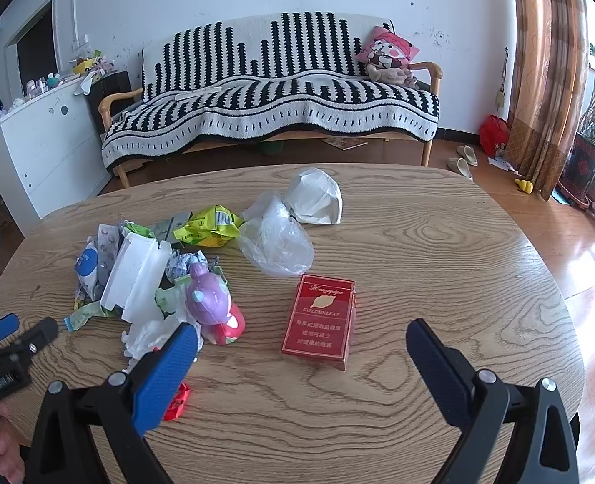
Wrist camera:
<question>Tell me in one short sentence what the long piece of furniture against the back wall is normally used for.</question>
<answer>It is normally used for sitting on.</answer>
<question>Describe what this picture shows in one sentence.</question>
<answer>Black and blue gripper arms reach over a wooden table holding a red box, a purple and pink toy-like object and a pile of crumpled wrappers and plastic bags, with a sofa under a black-and-white cover behind it.</answer>
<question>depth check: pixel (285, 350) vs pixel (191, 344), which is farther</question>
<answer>pixel (285, 350)</answer>
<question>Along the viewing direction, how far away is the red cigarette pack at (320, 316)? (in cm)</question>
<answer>22.2</answer>
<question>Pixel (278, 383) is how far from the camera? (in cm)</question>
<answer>20.0</answer>
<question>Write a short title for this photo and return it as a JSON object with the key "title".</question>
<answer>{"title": "Cluttered Wooden Table in a Living Room"}</answer>
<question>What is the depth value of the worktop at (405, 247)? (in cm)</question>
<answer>30.9</answer>
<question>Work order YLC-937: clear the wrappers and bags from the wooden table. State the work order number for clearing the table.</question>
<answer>The work order number is YLC-937.</answer>
